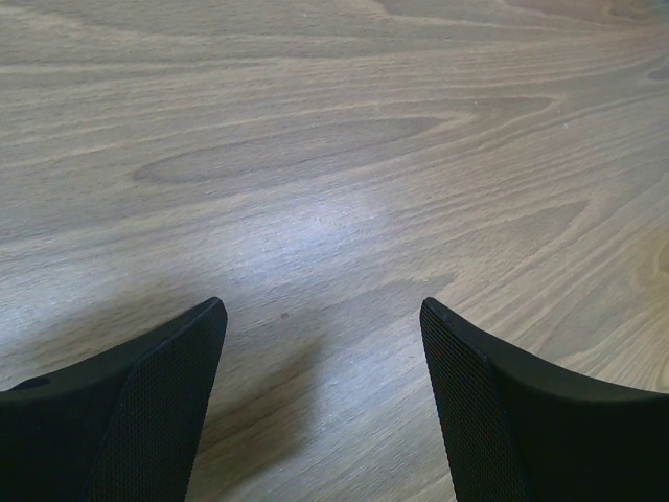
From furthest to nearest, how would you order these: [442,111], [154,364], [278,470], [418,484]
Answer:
[442,111] → [418,484] → [278,470] → [154,364]

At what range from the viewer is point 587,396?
61 mm

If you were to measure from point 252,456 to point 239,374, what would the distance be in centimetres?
3.0

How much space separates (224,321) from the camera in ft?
0.487

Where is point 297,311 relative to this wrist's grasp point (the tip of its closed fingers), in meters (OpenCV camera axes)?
(-0.010, 0.004, 0.019)

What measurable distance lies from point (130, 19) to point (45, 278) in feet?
0.336

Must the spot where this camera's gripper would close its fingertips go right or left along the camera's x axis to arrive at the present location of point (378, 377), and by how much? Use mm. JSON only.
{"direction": "right", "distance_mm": 25}

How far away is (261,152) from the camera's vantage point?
0.172 metres

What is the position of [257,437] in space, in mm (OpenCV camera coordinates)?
(-30, 68, 153)

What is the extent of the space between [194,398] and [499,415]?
0.084 metres

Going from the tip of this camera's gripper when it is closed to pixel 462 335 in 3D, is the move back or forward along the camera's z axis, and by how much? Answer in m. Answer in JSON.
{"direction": "back", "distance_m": 0.045}

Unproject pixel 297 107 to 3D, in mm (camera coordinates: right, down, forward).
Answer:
(-18, -67, 183)

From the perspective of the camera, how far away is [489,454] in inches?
3.27

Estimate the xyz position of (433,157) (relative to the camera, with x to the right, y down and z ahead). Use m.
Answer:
(0.051, -0.052, 0.216)

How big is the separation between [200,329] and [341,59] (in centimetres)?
14.7

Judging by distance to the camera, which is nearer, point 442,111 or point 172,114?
point 172,114

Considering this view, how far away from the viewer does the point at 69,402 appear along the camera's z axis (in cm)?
6.5

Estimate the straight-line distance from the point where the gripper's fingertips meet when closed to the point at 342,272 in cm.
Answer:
3.5

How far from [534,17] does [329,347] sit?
270 millimetres

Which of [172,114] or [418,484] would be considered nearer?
[172,114]

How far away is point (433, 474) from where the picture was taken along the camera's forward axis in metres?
0.186

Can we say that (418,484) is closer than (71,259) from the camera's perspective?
No

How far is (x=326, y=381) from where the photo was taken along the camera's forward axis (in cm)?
17.0

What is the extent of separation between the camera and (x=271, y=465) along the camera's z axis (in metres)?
0.154

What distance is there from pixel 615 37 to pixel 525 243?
0.223m

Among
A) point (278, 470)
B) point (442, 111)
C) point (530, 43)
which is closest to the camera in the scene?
point (278, 470)

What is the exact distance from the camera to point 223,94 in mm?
168
